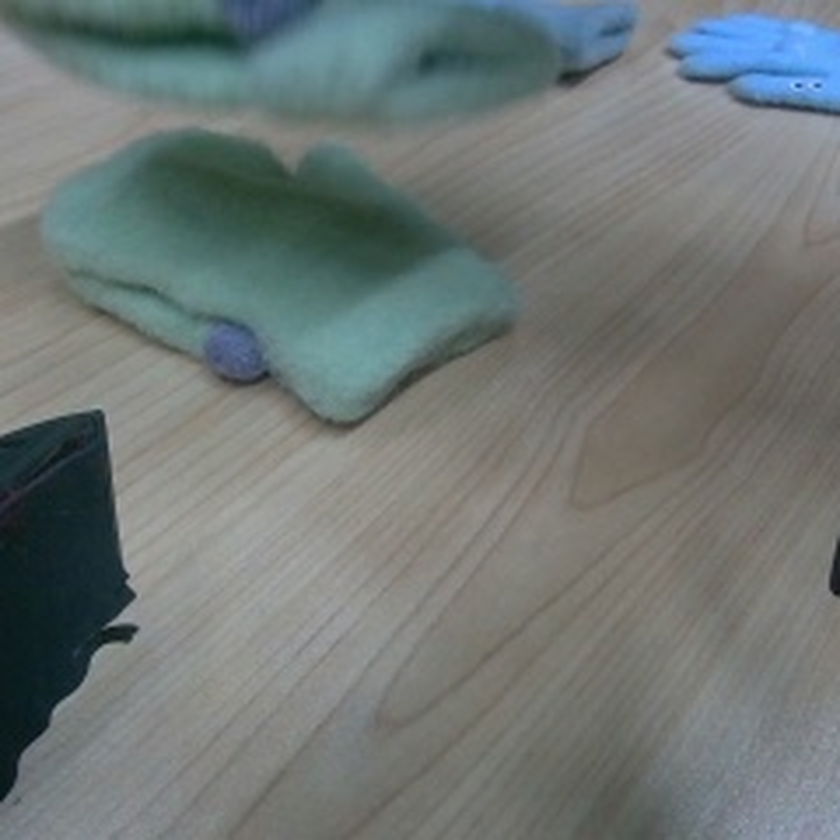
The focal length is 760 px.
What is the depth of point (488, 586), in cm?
14.1
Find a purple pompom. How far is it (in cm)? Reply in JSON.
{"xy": [232, 348], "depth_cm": 17.0}
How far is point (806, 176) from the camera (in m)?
0.256
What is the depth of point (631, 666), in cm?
12.9
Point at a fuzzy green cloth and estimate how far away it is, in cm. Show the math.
Pixel: (201, 236)
Opposite edges: (88, 169), (469, 346)
Apparent span = √((469 − 88)² + (346 − 169)²) = 420 px
Real span ≈ 11.0 cm
Depth = focal length × real span ÷ apparent span = 760 × 11.0 ÷ 420 = 19.9 cm
